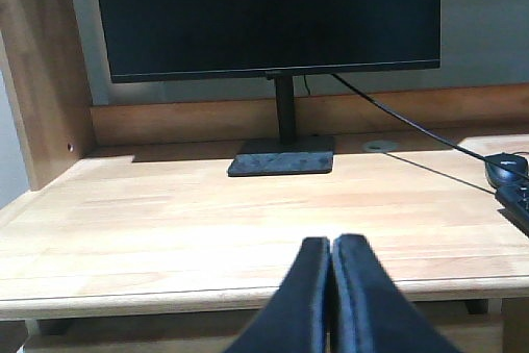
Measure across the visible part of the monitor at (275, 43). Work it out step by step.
Physical span ≈ 52.7 cm
Edge pixels: (105, 43), (439, 43)
Span in the image = 439 - 105 = 334 px
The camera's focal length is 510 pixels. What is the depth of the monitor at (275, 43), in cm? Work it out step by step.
Distance from the camera = focal length * physical span / span in the image = 510 * 52.7 / 334 = 80.5 cm
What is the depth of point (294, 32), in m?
0.82
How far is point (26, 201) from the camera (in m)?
0.79
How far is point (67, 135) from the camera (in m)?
0.92
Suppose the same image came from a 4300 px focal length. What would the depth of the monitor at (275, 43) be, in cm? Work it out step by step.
Distance from the camera = focal length * physical span / span in the image = 4300 * 52.7 / 334 = 678.5 cm
